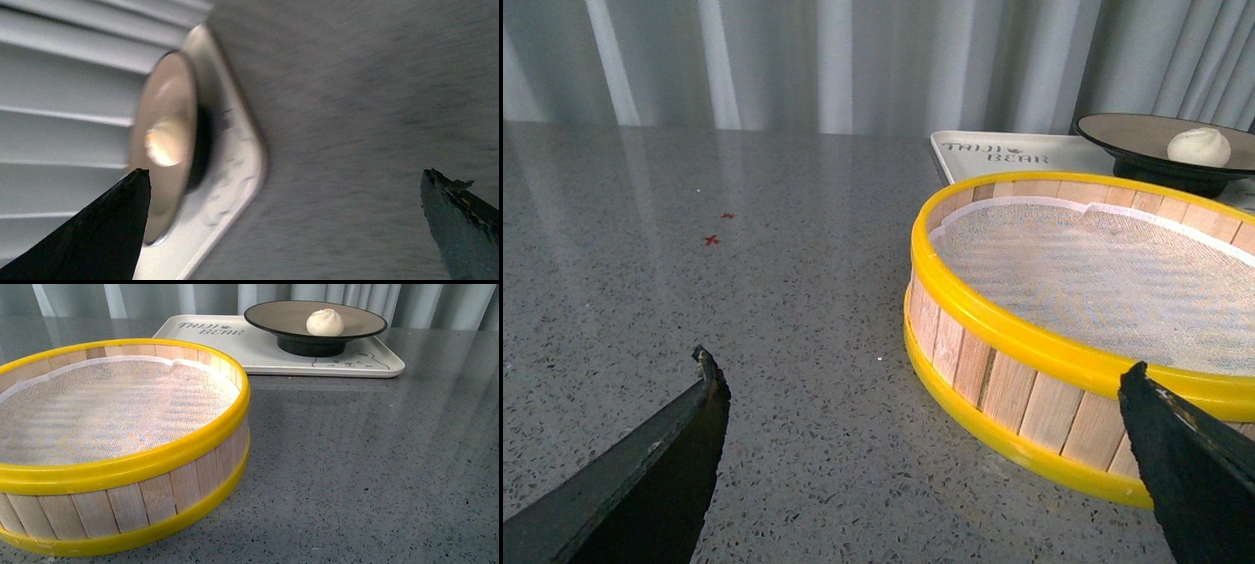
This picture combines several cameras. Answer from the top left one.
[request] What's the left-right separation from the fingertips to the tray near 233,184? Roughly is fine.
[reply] Left 24 millimetres
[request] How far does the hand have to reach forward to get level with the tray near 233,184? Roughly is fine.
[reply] 161 millimetres
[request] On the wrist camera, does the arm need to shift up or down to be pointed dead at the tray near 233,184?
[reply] Down
